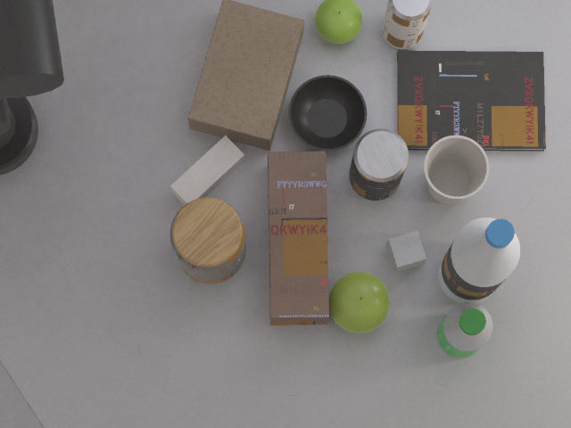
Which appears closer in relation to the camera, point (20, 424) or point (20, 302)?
point (20, 302)

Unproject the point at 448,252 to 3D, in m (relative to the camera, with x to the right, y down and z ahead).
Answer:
(0.194, 0.046, 2.055)

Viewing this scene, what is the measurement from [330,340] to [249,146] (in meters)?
0.27

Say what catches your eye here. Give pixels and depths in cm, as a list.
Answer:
- can [405, 22]: 210.0 cm
- bottle [479, 259]: 194.2 cm

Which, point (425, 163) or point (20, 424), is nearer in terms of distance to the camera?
point (425, 163)

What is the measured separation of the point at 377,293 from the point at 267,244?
0.17 metres

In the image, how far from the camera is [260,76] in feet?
7.04

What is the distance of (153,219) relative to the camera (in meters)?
2.17

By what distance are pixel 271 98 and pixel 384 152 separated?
0.17 metres

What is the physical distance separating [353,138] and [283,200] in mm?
131

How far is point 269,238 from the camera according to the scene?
209.7 cm

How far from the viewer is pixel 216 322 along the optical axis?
7.049 ft

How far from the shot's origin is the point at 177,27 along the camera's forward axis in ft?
7.28

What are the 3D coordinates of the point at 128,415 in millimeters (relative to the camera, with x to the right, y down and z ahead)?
(-193, 248, 2126)

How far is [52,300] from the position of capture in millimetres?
2151

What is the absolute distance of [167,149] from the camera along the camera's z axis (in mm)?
2189

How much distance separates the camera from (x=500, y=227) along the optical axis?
6.131 feet

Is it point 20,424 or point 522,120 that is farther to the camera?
point 20,424
